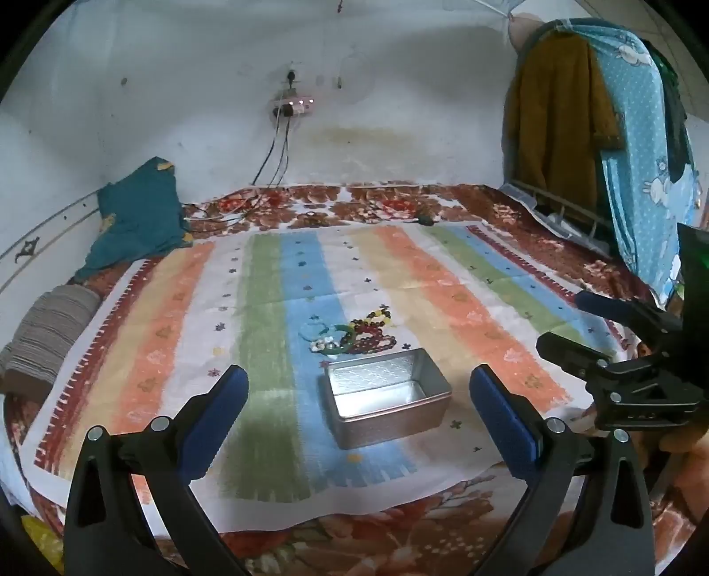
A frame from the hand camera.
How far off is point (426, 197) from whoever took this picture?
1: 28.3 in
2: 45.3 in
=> 2
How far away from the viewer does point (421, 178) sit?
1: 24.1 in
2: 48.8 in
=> 2
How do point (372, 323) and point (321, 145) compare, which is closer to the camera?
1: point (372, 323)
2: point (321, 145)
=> 1
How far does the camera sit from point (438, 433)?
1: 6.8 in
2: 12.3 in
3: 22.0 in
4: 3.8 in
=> 2
